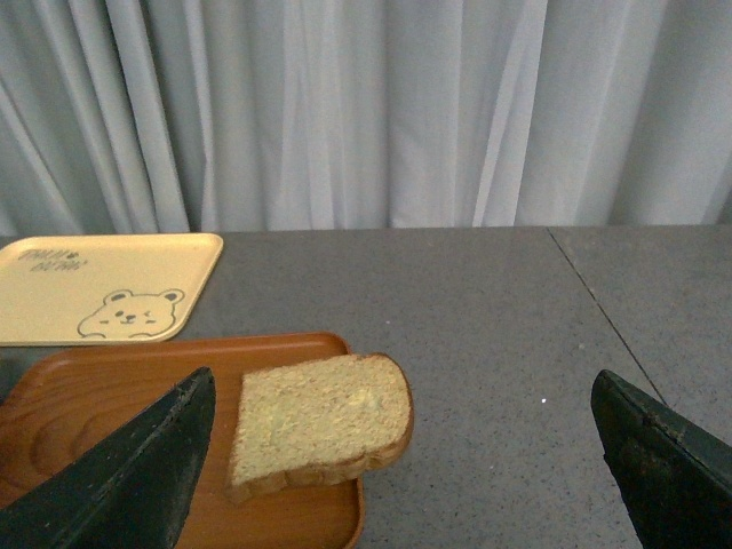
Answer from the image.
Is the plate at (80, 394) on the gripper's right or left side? left
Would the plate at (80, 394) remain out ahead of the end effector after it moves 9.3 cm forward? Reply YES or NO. YES
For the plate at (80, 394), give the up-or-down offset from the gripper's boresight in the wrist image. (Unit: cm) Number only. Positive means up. -23.2
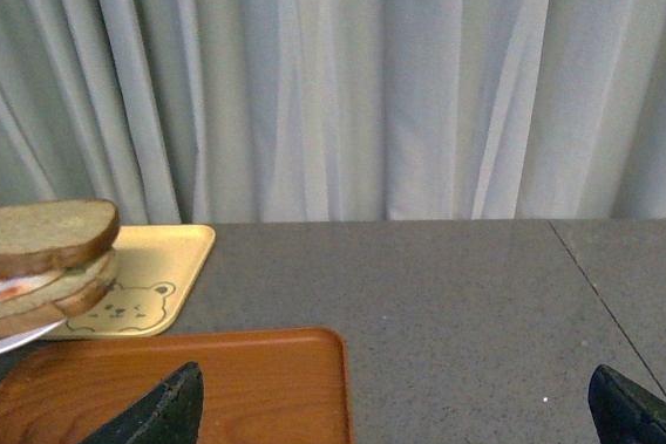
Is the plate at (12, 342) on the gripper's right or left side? left
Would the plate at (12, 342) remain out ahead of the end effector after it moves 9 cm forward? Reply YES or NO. YES
